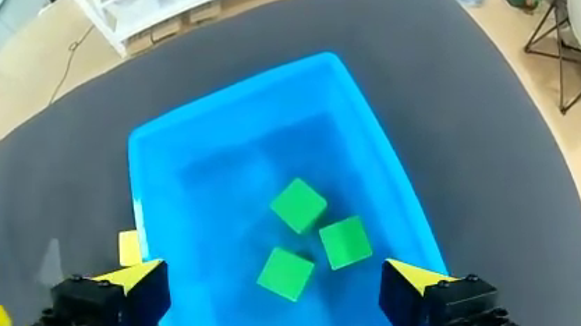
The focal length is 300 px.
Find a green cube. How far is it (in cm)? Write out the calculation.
Pixel: (346, 240)
Edges: (324, 250), (365, 235)
Apparent span = √((365 - 324)² + (250 - 235)²) = 44 px
Actual span ≈ 2.9 cm
Depth = focal length · actual span / apparent span = 300 · 2.9 / 44 = 19.8 cm
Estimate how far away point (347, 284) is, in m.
0.205
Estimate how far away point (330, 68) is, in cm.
20.1
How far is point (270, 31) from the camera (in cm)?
32.1
